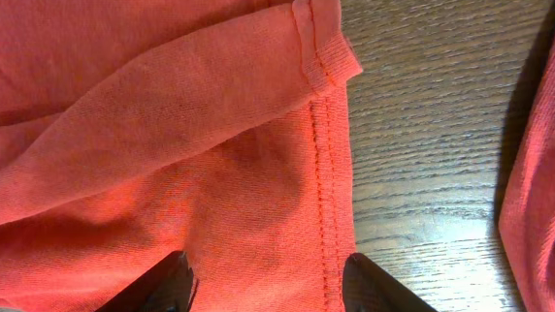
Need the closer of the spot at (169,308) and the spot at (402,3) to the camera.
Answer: The spot at (169,308)
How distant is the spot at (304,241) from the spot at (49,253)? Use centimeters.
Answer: 11.1 cm
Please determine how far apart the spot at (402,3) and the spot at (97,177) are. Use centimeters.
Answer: 13.3 cm
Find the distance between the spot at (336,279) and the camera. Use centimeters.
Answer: 13.2 cm
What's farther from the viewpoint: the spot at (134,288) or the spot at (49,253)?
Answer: The spot at (49,253)
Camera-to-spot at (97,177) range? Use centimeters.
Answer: 12.4 cm
